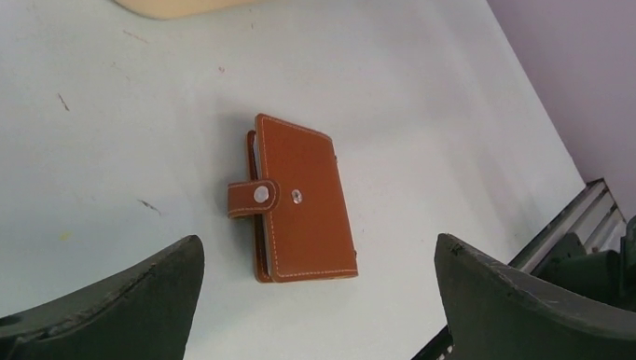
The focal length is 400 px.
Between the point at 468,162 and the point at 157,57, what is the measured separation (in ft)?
1.057

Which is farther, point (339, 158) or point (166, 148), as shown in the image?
point (339, 158)

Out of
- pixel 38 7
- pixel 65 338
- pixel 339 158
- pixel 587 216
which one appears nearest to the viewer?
pixel 65 338

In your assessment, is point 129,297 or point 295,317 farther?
point 295,317

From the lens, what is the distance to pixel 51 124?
21.2 centimetres

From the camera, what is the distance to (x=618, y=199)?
638 mm

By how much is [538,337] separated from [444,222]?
0.302 meters

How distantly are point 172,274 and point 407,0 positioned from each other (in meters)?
0.467

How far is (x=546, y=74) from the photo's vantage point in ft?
2.178

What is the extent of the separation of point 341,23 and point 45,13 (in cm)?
24.6

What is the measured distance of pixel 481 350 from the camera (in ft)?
0.343

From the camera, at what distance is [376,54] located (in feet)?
1.335

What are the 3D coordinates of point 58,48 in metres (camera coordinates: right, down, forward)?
(-0.146, -0.074, 0.229)

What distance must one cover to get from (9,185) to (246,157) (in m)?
0.129

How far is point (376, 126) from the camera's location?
364 mm

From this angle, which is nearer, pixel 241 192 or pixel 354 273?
pixel 241 192

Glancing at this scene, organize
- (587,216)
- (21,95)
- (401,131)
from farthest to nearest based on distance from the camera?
(587,216)
(401,131)
(21,95)

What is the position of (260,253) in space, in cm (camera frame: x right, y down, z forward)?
(-3.5, 4.5, 24.7)

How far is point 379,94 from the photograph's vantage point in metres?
0.384

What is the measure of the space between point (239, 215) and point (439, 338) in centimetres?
19.3

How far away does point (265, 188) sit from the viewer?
0.229 m

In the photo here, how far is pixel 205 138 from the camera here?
0.260 meters

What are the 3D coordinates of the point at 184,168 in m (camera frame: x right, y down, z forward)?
(-0.081, -0.007, 0.244)
